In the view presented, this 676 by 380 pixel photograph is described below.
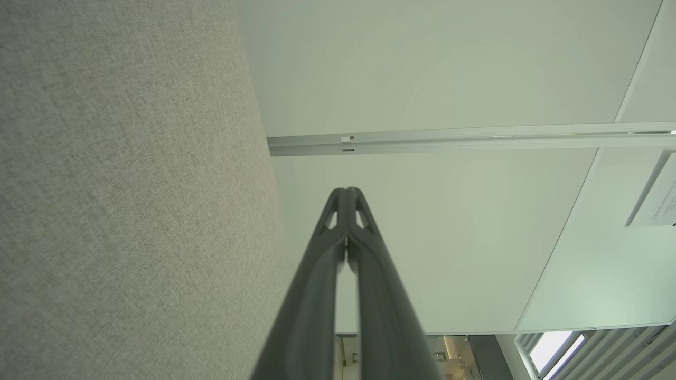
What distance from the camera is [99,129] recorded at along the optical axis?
129 mm

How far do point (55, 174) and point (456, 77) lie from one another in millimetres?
681

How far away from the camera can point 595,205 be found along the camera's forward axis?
77.8 centimetres

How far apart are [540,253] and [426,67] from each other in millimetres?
769

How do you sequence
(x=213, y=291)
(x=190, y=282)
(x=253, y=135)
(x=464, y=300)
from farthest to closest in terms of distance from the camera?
(x=464, y=300)
(x=253, y=135)
(x=213, y=291)
(x=190, y=282)

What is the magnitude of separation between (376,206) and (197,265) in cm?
64.8

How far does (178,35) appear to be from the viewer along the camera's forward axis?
0.19m

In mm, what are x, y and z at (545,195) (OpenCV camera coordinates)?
(622, 38, 764)

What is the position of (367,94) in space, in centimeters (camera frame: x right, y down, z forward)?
(7.1, -21.4, 62.6)

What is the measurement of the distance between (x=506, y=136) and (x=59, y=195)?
81.5 cm

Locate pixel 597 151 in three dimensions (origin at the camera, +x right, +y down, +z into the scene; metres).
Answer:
(0.723, -0.087, 0.694)

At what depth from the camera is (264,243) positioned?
1.149ft

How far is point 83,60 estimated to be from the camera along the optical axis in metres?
0.12

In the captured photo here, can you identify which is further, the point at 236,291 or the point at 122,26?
the point at 236,291

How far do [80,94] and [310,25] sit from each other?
0.53 meters

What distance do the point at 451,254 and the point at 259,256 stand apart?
770 mm

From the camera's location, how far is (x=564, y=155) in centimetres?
70.2

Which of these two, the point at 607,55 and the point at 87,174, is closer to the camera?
the point at 87,174

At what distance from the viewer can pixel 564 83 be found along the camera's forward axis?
60.3 cm

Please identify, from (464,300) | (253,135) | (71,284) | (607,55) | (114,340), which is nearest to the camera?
(71,284)

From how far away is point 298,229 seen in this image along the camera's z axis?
2.862ft

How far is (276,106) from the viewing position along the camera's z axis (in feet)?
2.13

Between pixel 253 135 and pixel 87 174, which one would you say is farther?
pixel 253 135
